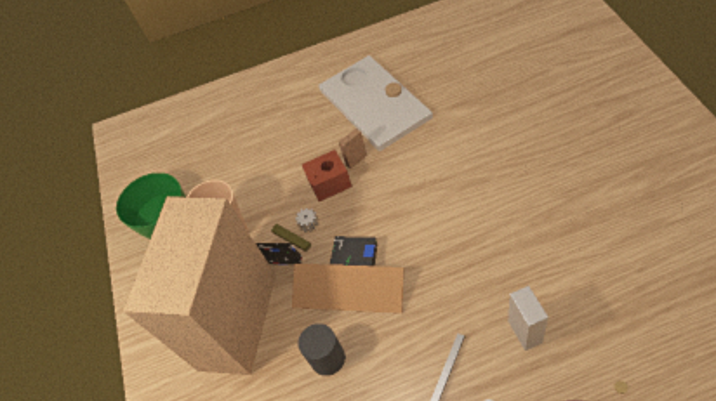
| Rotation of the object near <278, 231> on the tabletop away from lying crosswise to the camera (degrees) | 37 deg |
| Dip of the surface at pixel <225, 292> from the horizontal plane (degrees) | 90 deg |
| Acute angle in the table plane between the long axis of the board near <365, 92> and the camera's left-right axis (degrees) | 57 deg |
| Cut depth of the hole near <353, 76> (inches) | 0.4 inches |
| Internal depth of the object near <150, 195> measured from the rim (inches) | 2.0 inches |
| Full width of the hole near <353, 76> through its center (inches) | 2.0 inches |
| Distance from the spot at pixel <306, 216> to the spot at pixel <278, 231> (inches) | 2.2 inches |
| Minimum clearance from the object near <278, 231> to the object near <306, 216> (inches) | 0.5 inches |
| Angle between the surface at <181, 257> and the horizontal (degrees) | 0 deg |
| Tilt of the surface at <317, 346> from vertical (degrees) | 89 deg |
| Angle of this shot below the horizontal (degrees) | 53 deg |
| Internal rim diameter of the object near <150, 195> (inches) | 4.5 inches |
